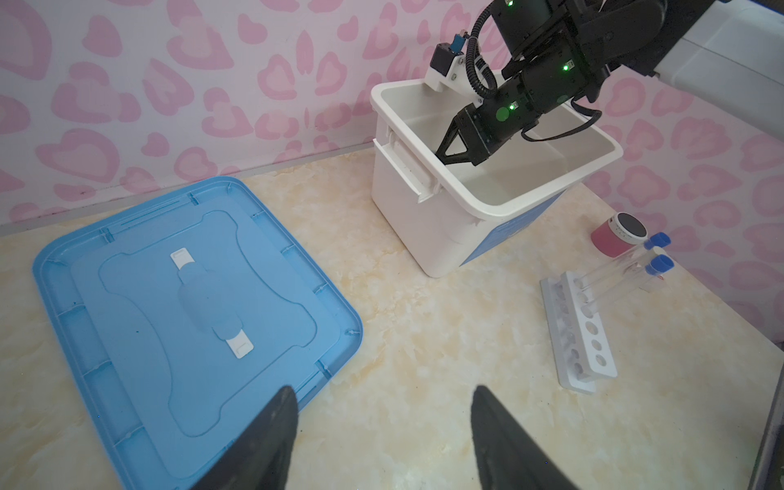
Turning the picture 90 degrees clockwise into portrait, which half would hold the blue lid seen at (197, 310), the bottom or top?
top
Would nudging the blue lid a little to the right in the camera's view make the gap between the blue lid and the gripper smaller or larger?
smaller
